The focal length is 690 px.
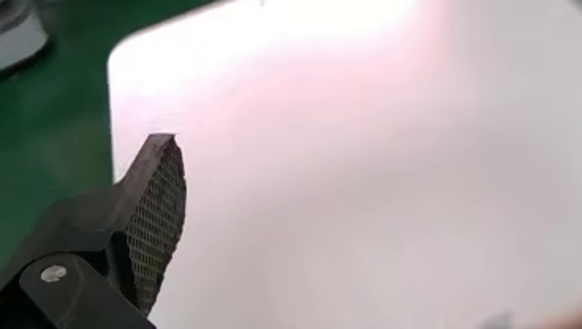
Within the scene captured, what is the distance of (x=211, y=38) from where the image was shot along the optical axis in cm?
97.5

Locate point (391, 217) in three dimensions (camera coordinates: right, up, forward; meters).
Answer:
(0.097, -0.050, 0.661)

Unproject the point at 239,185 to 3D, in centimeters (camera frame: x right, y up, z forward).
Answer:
(-5.3, -2.2, 74.8)

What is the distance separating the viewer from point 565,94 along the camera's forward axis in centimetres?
70.6

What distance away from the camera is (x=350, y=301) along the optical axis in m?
0.609

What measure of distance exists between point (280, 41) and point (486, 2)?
10.84 inches

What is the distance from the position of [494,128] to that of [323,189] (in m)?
0.189

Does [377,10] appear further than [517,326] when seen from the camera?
Yes

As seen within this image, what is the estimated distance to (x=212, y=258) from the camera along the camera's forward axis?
68.5cm

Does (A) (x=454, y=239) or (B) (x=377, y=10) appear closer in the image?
(A) (x=454, y=239)

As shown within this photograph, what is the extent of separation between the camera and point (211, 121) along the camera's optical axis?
0.841 m

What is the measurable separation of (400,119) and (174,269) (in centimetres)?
28.4

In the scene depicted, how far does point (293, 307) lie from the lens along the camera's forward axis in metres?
0.620

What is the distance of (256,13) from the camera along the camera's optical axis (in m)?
0.989

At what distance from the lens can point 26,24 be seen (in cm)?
250.3

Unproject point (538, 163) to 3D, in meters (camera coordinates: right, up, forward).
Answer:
(0.241, 0.001, 0.652)

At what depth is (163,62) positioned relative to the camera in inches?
37.85

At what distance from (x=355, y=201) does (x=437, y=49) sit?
0.247 metres

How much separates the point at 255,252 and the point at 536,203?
0.885 feet

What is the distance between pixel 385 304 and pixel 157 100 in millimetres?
442
